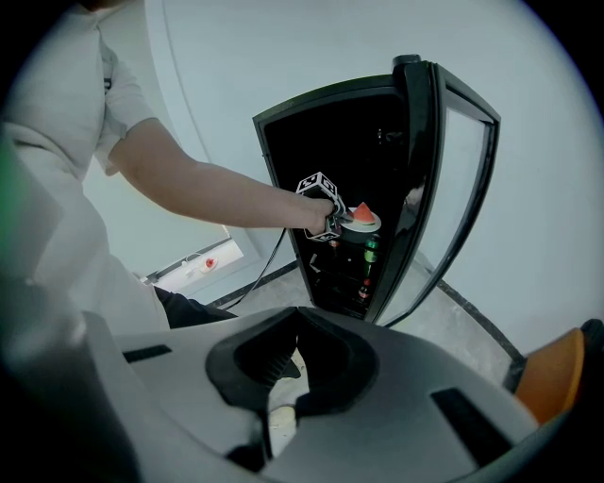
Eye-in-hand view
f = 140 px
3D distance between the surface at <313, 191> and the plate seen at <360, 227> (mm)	218
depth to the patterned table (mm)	Patterned table not found.
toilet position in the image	Not found.
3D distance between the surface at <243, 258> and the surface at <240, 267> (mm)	86
